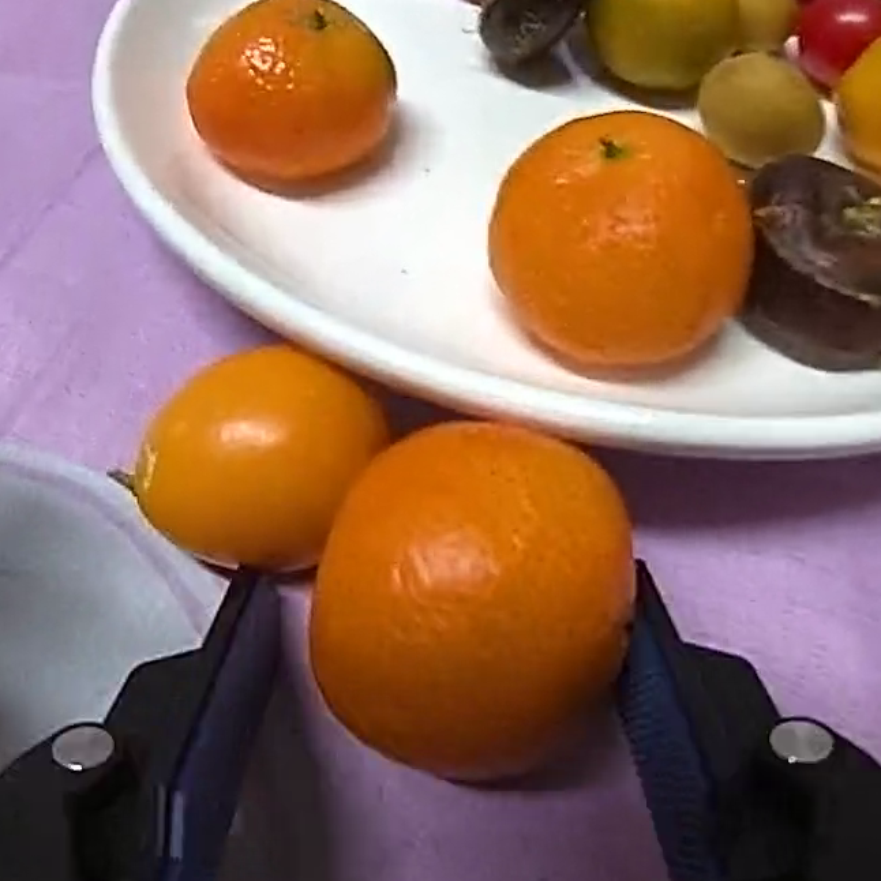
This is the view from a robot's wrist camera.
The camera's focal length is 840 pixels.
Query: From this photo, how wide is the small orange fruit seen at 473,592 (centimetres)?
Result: Around 3.8 centimetres
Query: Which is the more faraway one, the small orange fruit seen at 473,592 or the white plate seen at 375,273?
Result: The white plate
